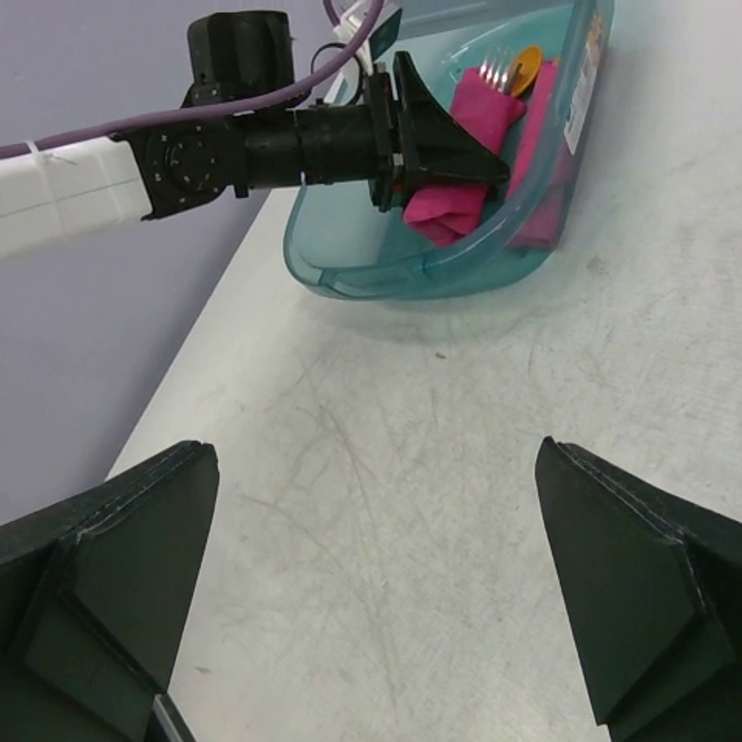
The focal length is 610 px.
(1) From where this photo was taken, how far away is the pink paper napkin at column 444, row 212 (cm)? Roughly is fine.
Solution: 45cm
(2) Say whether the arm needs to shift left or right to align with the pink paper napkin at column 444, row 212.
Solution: right
